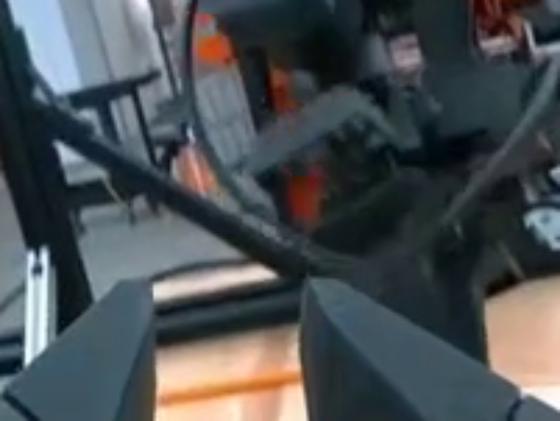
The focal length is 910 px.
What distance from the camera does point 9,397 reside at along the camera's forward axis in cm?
7.1

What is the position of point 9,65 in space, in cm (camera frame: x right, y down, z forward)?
(-22.4, -12.0, 71.6)

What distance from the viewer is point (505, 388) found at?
0.080 m

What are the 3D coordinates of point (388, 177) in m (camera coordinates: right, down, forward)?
(0.044, -0.015, 0.393)

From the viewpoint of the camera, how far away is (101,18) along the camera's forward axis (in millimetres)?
4923

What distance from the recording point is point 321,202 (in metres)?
0.398

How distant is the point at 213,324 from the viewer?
0.768 meters

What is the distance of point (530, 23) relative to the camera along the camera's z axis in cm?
226.6

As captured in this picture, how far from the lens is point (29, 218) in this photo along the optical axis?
0.740 m

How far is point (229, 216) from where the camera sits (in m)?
0.740

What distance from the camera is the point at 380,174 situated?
1.283 feet
